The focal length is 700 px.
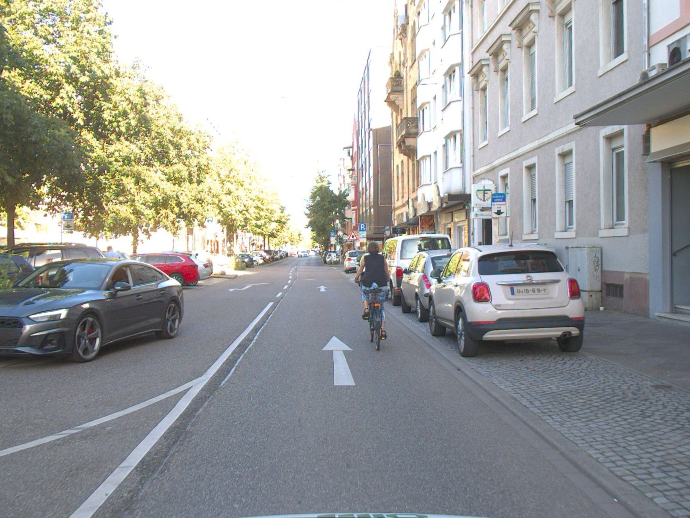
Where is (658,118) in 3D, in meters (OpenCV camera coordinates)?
(5.97, -2.54, 13.31)

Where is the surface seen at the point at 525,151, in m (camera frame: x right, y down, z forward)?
(5.59, -3.16, 21.59)

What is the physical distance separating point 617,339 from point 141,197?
29.7 m

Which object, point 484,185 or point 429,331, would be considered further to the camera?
point 484,185

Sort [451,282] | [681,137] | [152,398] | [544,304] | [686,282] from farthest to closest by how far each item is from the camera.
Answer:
[686,282] > [681,137] > [451,282] > [544,304] > [152,398]

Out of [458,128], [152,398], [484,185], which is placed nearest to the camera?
[152,398]

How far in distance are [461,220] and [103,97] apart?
54.0ft

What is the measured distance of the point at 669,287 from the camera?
43.4ft

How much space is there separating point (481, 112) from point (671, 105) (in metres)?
15.8

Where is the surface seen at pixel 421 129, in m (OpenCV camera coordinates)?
(4.54, -7.30, 41.21)

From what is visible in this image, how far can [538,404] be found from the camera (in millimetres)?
6975

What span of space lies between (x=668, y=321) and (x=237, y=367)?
26.2 ft

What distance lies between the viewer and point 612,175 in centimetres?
1588

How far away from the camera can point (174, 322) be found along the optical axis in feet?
41.2

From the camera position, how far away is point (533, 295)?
9835mm

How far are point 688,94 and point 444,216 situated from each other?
80.1 feet

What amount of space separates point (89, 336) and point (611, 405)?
6.83 metres

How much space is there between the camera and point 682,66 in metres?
9.76

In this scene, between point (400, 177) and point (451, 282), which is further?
point (400, 177)

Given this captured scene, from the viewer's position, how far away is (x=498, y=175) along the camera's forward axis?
2495 centimetres

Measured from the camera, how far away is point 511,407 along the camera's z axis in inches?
280

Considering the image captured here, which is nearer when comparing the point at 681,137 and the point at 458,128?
the point at 681,137

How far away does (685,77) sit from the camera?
9.93 m
